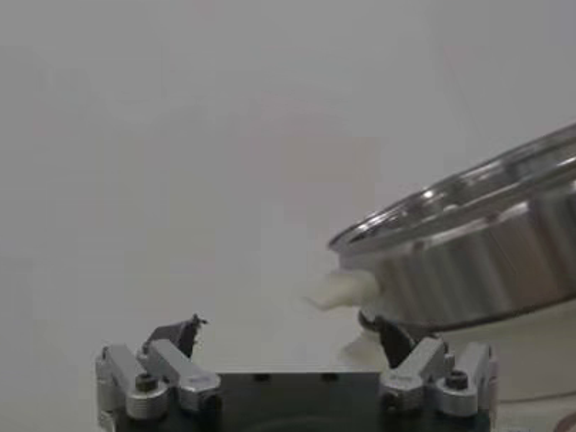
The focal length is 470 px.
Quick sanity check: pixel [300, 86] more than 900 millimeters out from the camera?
no

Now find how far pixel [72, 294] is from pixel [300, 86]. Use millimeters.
Approximately 434 millimeters.

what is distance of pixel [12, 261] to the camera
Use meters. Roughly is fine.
Close to 0.59 meters.

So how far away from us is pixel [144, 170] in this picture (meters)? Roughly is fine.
About 0.64 meters from the camera.

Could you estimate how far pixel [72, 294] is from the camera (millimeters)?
Roughly 610 millimeters from the viewpoint.

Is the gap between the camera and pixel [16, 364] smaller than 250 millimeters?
no

